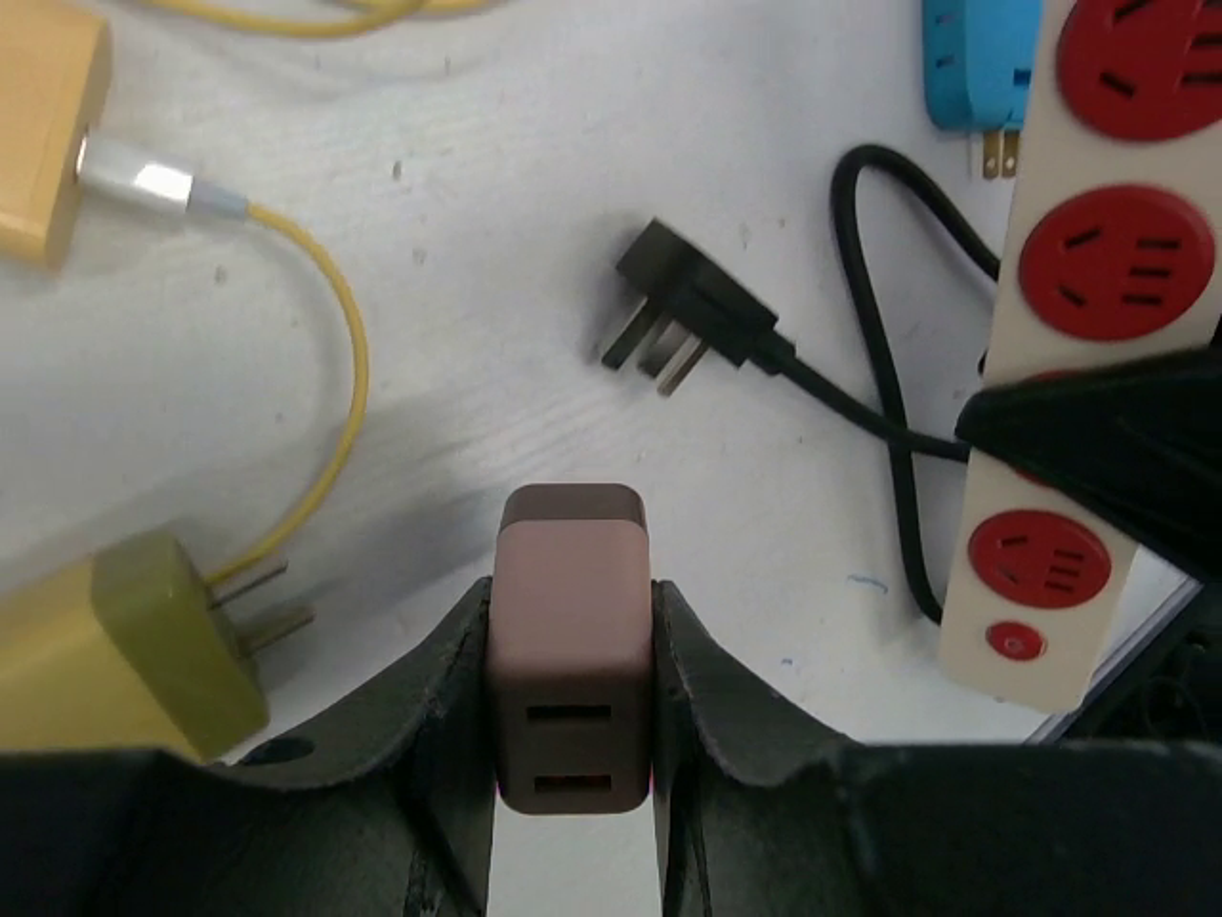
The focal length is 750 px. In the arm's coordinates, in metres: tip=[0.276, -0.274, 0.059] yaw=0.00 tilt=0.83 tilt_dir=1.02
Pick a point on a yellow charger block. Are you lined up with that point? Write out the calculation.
Yellow charger block: pixel (44, 127)
Spot straight below the gripper: (492, 533)
Error right in the picture ≈ -0.081 m
Error up in the picture ≈ 0.079 m
Picture right, in the arm's axes = (cos(yaw), sin(yaw)) = (cos(0.00), sin(0.00)) = (1.000, 0.000)
Picture up, in the arm's axes = (-sin(yaw), cos(yaw)) = (0.000, 1.000)
Move = error right × picture right + error up × picture up = -0.081 × (1.000, 0.000) + 0.079 × (0.000, 1.000) = (-0.081, 0.079) m
Goal = tip + move = (0.276, -0.274) + (-0.081, 0.079) = (0.195, -0.195) m
Distance to move = √((-0.081)² + 0.079²) = 0.113 m
Lined up (within 0.02 m)? 0.113 ≥ 0.02, so no
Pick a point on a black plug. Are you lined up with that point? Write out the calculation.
Black plug: pixel (686, 325)
Spot straight below the gripper: (492, 533)
Error right in the picture ≈ 0.038 m
Error up in the picture ≈ 0.052 m
Picture right, in the arm's axes = (cos(yaw), sin(yaw)) = (cos(0.00), sin(0.00)) = (1.000, 0.000)
Picture up, in the arm's axes = (-sin(yaw), cos(yaw)) = (0.000, 1.000)
Move = error right × picture right + error up × picture up = 0.038 × (1.000, 0.000) + 0.052 × (0.000, 1.000) = (0.038, 0.052) m
Goal = tip + move = (0.276, -0.274) + (0.038, 0.052) = (0.314, -0.222) m
Distance to move = √(0.038² + 0.052²) = 0.064 m
Lined up (within 0.02 m)? 0.064 ≥ 0.02, so no
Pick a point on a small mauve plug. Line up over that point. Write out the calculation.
Small mauve plug: pixel (568, 707)
Spot straight below the gripper: (492, 533)
Error right in the picture ≈ -0.019 m (measured parallel to the ground, though from here the point appears right of the landing spot)
Error up in the picture ≈ -0.007 m
Picture right, in the arm's axes = (cos(yaw), sin(yaw)) = (cos(0.00), sin(0.00)) = (1.000, 0.000)
Picture up, in the arm's axes = (-sin(yaw), cos(yaw)) = (0.000, 1.000)
Move = error right × picture right + error up × picture up = -0.019 × (1.000, 0.000) + (-0.007) × (0.000, 1.000) = (-0.019, -0.007) m
Goal = tip + move = (0.276, -0.274) + (-0.019, -0.007) = (0.257, -0.281) m
Distance to move = √((-0.019)² + (-0.007)²) = 0.02025 m
Lined up before the move (within 0.02 m)? 0.02025 ≥ 0.02, so no
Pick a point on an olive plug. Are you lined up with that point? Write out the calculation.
Olive plug: pixel (105, 658)
Spot straight below the gripper: (492, 533)
Error right in the picture ≈ -0.081 m
Error up in the picture ≈ -0.005 m
Picture right, in the arm's axes = (cos(yaw), sin(yaw)) = (cos(0.00), sin(0.00)) = (1.000, 0.000)
Picture up, in the arm's axes = (-sin(yaw), cos(yaw)) = (0.000, 1.000)
Move = error right × picture right + error up × picture up = -0.081 × (1.000, 0.000) + (-0.005) × (0.000, 1.000) = (-0.081, -0.005) m
Goal = tip + move = (0.276, -0.274) + (-0.081, -0.005) = (0.195, -0.279) m
Distance to move = √((-0.081)² + (-0.005)²) = 0.081 m
Lined up (within 0.02 m)? 0.081 ≥ 0.02, so no
